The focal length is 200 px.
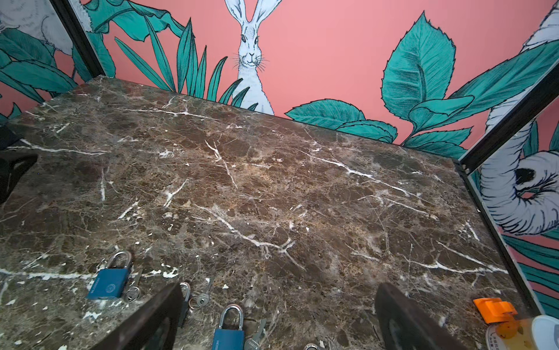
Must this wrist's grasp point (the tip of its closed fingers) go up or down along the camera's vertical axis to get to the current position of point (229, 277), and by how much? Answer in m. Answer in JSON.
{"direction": "down", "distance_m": 0.086}

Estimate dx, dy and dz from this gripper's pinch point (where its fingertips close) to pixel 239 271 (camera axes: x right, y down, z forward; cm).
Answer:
(-5.7, 8.1, 21.0)

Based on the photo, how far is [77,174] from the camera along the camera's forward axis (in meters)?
0.390

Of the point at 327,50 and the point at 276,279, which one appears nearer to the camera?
the point at 276,279

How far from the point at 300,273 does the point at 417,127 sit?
51.4cm

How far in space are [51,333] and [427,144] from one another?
841mm

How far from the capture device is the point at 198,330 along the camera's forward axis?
25.5 cm

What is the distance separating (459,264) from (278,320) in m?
0.335

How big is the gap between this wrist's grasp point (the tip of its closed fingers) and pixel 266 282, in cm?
22.6

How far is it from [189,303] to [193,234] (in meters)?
0.099

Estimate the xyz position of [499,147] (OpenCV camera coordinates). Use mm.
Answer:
(566, -83, 498)

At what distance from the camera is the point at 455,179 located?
0.488 meters

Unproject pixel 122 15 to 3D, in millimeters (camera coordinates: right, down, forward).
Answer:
(-427, -430, 541)

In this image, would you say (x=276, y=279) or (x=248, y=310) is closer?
(x=248, y=310)

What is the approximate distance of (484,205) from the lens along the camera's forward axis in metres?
0.499

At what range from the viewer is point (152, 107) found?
559mm

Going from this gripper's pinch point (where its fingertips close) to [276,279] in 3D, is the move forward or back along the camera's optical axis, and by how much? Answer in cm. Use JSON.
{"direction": "forward", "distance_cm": 20.9}

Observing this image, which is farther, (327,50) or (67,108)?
(67,108)

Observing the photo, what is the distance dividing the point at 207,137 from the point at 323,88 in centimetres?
34.2

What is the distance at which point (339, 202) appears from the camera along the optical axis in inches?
16.10

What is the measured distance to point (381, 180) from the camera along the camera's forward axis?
46.1 centimetres

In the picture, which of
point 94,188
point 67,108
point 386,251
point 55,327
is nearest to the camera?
point 55,327

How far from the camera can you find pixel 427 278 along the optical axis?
326mm

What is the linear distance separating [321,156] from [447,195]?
29.8 centimetres

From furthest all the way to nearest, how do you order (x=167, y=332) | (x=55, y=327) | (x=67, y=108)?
(x=67, y=108) → (x=55, y=327) → (x=167, y=332)

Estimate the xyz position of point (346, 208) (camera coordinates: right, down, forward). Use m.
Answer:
(0.143, 0.053, 0.401)

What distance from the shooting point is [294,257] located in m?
0.327
